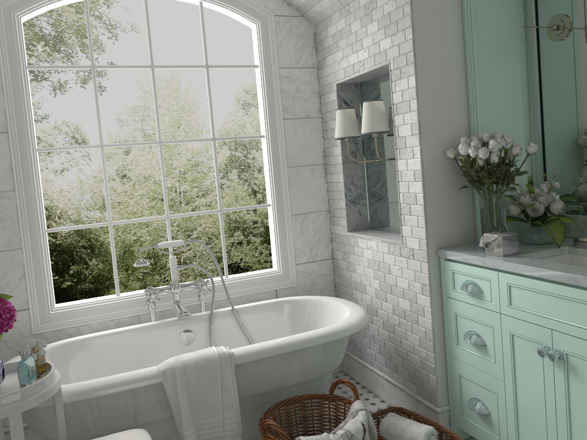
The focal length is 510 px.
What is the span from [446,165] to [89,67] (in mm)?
2357

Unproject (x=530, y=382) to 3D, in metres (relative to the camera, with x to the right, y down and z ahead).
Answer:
(1.12, 0.87, 2.41)

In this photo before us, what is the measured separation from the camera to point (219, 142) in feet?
29.0

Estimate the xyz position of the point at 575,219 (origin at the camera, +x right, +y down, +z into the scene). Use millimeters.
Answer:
(1603, 120, 2883)

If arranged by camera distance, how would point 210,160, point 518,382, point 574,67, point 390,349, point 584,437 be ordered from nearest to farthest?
point 584,437 < point 518,382 < point 574,67 < point 390,349 < point 210,160

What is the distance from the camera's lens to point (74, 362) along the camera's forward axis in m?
3.02

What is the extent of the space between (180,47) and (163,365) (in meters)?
7.05

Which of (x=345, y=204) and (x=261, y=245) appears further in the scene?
(x=261, y=245)

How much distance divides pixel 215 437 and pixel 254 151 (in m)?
6.89

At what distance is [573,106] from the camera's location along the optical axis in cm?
284

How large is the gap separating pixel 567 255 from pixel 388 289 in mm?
1087

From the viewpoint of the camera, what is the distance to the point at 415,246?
3.00m

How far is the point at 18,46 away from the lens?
3.14 m

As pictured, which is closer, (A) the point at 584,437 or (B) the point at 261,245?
(A) the point at 584,437

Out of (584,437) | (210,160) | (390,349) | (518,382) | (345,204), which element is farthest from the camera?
(210,160)

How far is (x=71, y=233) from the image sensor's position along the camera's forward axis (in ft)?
26.2

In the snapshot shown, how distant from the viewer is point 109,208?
11.2 ft

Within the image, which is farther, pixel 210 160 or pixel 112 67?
pixel 210 160

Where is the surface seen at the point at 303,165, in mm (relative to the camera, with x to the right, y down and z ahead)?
(77, -257, 3913)

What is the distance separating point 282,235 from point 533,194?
1.78 metres

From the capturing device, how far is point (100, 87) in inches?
318

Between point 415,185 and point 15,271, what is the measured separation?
2513 mm

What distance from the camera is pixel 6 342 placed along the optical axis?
3.17 metres
